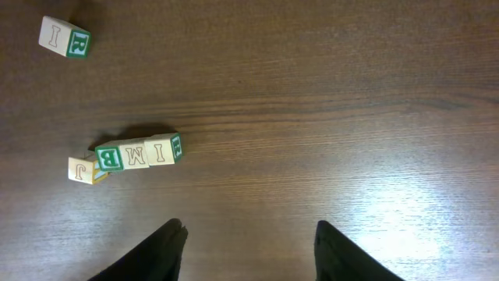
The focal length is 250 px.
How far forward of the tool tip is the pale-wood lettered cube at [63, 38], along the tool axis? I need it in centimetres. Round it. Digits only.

20

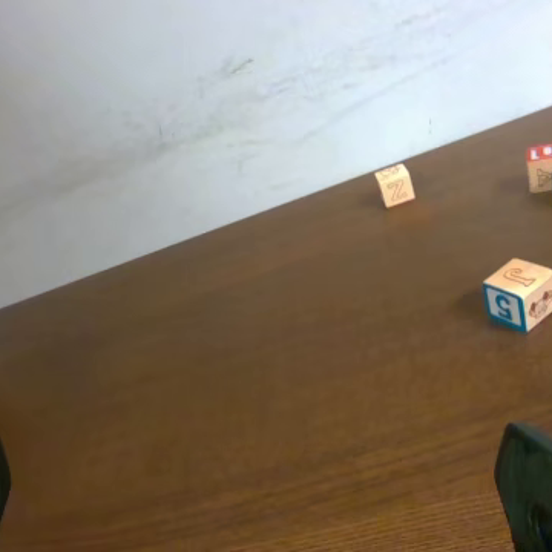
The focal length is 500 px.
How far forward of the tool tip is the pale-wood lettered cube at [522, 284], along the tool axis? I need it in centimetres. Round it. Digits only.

20

